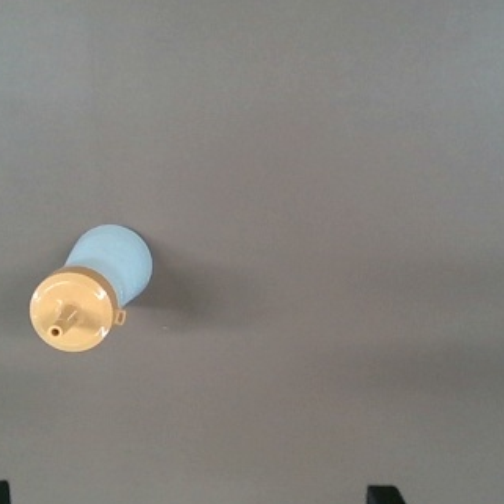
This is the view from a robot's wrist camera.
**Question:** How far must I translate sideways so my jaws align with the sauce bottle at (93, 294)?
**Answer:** About 74 millimetres left, I think.

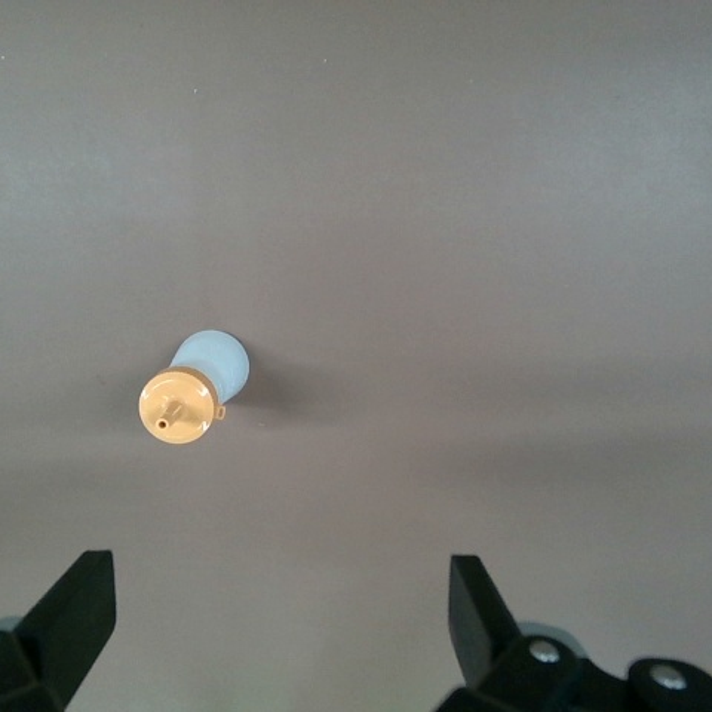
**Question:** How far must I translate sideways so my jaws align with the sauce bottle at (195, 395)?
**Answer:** About 76 millimetres left, I think.

